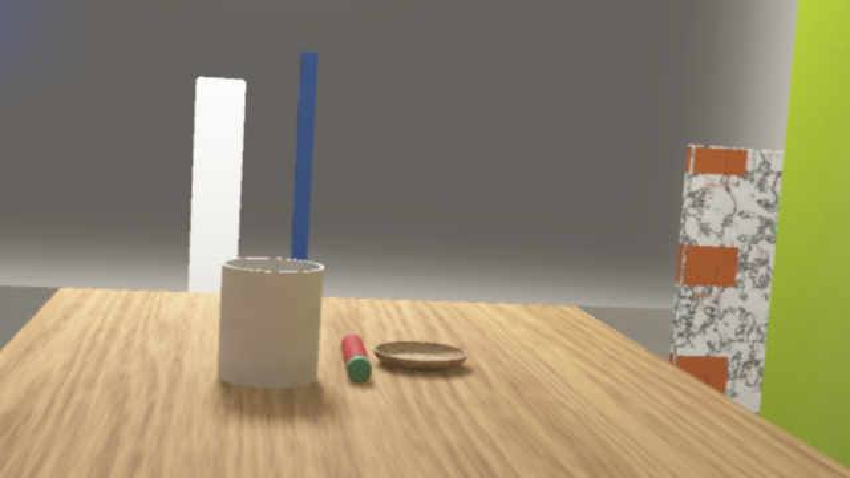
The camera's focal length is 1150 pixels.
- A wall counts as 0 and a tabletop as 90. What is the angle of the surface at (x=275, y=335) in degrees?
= 0
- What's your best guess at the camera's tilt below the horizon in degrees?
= 6
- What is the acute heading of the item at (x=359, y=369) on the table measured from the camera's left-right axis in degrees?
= 83
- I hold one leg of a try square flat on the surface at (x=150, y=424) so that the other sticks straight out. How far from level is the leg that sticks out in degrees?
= 90
